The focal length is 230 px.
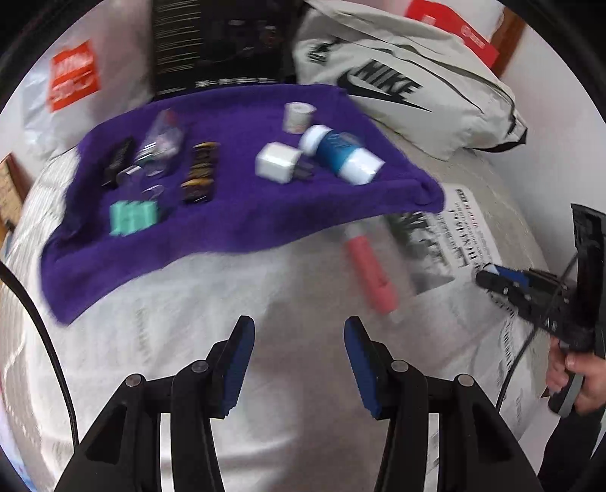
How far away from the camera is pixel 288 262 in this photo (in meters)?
0.171

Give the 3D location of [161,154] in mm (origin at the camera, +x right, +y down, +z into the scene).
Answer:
(-125, -98, 167)

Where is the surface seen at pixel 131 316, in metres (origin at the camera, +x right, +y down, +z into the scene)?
(-0.120, 0.038, 0.131)

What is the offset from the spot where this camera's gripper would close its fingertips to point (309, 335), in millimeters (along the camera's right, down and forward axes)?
(7, 13, 19)

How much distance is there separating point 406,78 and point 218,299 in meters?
0.353

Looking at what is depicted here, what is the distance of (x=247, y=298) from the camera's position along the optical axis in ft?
0.507

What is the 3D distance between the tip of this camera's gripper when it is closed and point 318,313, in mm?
30

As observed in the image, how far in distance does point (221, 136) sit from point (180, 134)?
47 millimetres

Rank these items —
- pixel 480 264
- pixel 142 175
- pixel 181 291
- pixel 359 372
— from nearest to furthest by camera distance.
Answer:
1. pixel 359 372
2. pixel 181 291
3. pixel 142 175
4. pixel 480 264

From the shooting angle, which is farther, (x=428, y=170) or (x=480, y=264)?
(x=428, y=170)

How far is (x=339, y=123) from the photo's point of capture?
0.260 m

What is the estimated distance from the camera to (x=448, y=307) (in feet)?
0.581

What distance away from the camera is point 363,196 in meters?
0.175

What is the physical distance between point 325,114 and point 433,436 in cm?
37.4

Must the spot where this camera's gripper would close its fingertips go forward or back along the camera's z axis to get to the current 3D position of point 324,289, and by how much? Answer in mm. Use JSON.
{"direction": "forward", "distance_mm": 36}

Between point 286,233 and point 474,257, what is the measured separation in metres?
0.215

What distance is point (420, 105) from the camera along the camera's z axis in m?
0.236

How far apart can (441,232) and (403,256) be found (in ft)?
0.230

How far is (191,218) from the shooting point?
0.431ft

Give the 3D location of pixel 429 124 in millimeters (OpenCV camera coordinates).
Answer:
(187, -199, 252)

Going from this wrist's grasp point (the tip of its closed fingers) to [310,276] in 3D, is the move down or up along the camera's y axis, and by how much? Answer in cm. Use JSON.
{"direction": "up", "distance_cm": 2.5}

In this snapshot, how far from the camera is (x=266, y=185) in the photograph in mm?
194

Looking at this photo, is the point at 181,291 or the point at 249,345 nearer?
the point at 249,345

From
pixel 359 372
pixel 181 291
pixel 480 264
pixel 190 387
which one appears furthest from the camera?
pixel 480 264

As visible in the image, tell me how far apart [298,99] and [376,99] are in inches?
4.54

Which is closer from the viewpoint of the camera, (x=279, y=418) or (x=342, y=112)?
(x=279, y=418)

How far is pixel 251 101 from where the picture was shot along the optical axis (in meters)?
0.240
